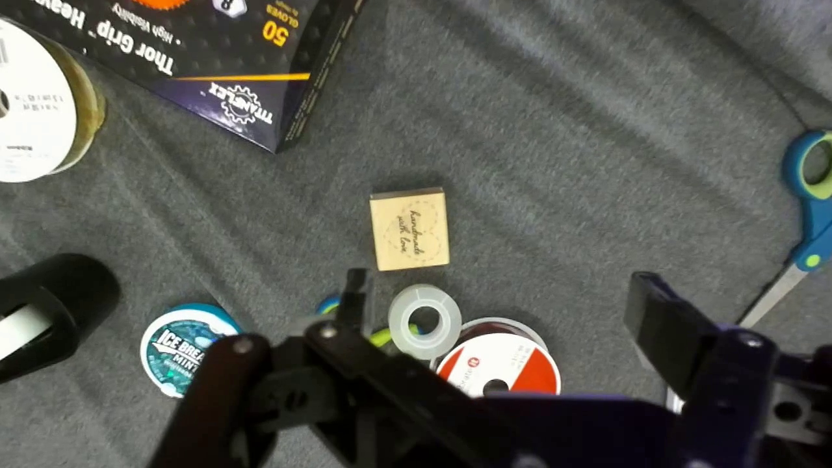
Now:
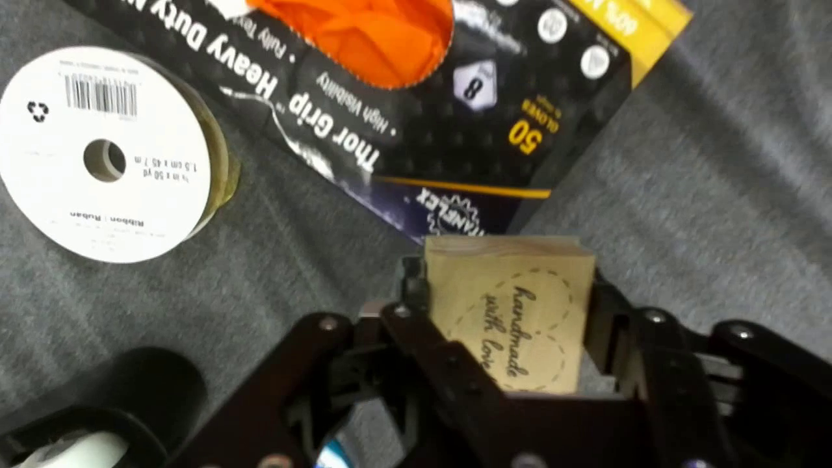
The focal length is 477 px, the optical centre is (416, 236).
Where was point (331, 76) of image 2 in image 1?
[121, 5]
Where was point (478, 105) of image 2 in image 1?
[234, 13]
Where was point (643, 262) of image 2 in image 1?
[442, 138]
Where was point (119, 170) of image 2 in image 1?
[6, 107]
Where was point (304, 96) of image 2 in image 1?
[106, 23]
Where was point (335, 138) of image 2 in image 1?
[137, 52]
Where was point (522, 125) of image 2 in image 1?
[271, 24]
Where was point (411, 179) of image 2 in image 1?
[201, 77]
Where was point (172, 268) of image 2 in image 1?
[71, 188]
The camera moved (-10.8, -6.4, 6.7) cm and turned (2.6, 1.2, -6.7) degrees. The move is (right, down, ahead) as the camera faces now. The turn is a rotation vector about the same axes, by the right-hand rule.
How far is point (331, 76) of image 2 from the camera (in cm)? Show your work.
In image 1: (121, 5)
Lens distortion: small
Without the rotation = (121, 5) rotated by (-2.6, -1.2, 6.7) degrees = (141, -4)
Parallax in x = 141 − 331 = -190 px
Pixels from centre = 141 − 416 = -275 px
Depth = (focal length × move right − pixels from centre × move ahead) / parallax = (477 × (-10.8) − (-275) × 6.7) / (-190) = (-5151.6 − (-1842.5)) / (-190) = -3309.1 / (-190) = 17.4 cm
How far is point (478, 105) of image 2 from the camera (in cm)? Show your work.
In image 1: (234, 13)
Lens distortion: small
Without the rotation = (234, 13) rotated by (-2.6, -1.2, 6.7) degrees = (252, 17)
Parallax in x = 252 − 478 = -226 px
Pixels from centre = 252 − 416 = -164 px
Depth = (focal length × move right − pixels from centre × move ahead) / parallax = (477 × (-10.8) − (-164) × 6.7) / (-226) = (-5151.6 − (-1098.8)) / (-226) = -4052.8 / (-226) = 17.9 cm
